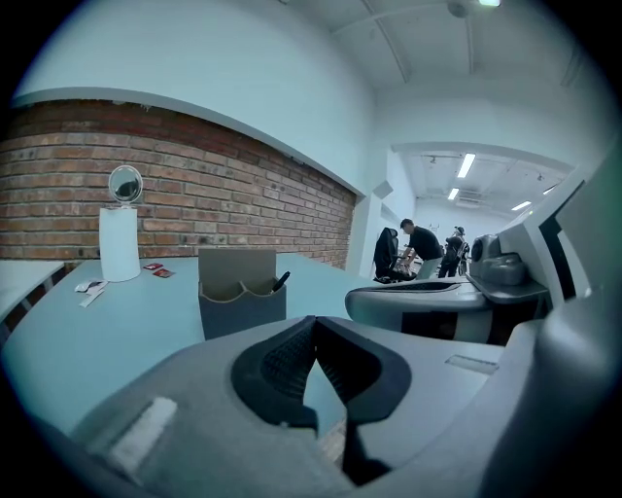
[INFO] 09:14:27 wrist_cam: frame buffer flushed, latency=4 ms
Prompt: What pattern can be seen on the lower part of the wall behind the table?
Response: It has rows of reddish-brown bricks with lighter mortar lines between them.

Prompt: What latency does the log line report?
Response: 4 ms

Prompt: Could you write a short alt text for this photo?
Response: A fisheye view past a gripper's black fingers shows a pale table with a dark organizer and a white cylinder, with people in the background.

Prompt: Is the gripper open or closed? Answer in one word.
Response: Closed

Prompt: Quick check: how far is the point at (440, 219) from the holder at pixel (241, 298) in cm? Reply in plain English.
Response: Measured point to point, the point at (440, 219) and the holder at pixel (241, 298) are 586.1 cm apart.

